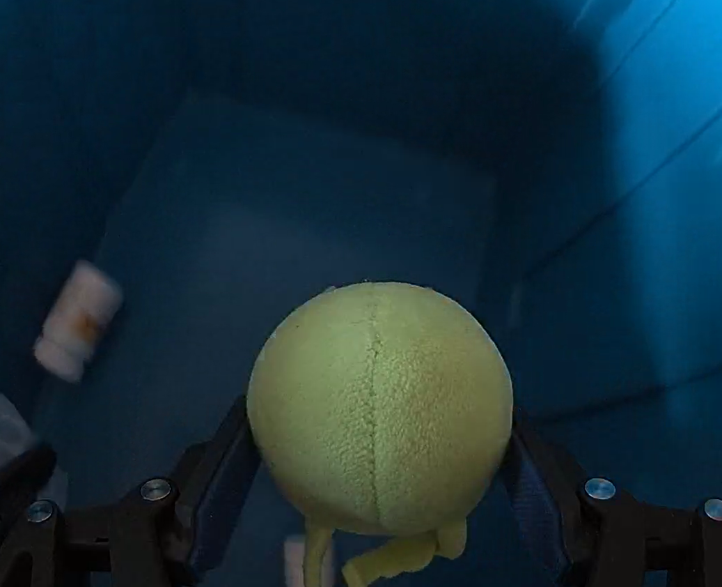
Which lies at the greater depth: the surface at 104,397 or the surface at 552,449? surface at 104,397
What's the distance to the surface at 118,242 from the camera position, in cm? 30.8
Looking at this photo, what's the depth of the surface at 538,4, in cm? 21.2
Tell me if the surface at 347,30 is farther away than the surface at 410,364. yes
